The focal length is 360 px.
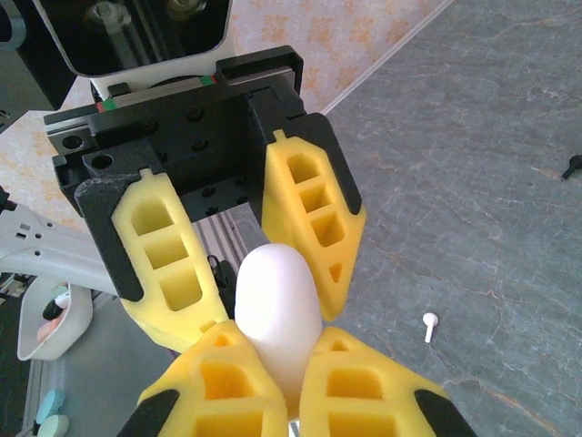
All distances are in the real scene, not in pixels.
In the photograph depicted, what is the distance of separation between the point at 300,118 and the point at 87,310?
838 mm

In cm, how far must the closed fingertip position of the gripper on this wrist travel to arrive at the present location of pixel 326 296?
2.5

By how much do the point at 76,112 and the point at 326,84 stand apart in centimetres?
70.1

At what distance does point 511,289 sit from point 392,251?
146mm

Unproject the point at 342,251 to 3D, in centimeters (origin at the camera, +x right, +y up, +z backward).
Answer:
(1.6, -1.2, -11.9)

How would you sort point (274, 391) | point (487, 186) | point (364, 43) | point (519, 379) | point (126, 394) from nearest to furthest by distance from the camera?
point (274, 391), point (519, 379), point (487, 186), point (126, 394), point (364, 43)

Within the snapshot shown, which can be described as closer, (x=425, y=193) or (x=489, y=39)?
(x=425, y=193)

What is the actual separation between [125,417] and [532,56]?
852mm

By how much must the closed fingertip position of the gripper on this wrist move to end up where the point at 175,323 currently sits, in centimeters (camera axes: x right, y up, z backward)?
(-3.3, 0.5, -0.4)

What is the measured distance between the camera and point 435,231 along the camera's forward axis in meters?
0.462

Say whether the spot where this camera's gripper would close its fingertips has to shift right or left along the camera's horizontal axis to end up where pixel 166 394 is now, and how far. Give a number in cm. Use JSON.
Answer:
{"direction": "left", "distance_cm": 2.3}

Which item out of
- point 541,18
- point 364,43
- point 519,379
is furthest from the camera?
point 364,43

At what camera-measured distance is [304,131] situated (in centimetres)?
12.5

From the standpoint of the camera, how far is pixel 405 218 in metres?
0.495

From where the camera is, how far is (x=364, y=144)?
606 mm

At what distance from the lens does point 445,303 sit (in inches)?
16.25

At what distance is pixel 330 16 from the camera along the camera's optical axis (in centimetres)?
67.7

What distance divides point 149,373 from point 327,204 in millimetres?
620

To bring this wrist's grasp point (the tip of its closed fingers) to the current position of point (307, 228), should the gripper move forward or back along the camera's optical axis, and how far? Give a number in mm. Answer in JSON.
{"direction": "forward", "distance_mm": 24}

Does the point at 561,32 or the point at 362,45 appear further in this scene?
the point at 362,45

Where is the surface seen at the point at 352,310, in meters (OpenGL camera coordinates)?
(0.076, -0.126, -0.471)

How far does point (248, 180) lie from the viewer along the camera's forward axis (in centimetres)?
15.4

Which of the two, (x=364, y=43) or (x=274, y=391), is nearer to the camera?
(x=274, y=391)

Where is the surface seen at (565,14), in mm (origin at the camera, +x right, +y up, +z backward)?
(395, 294, -516)

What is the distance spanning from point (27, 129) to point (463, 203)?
65.7 cm

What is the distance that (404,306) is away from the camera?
1.434 ft

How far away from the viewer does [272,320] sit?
82 mm
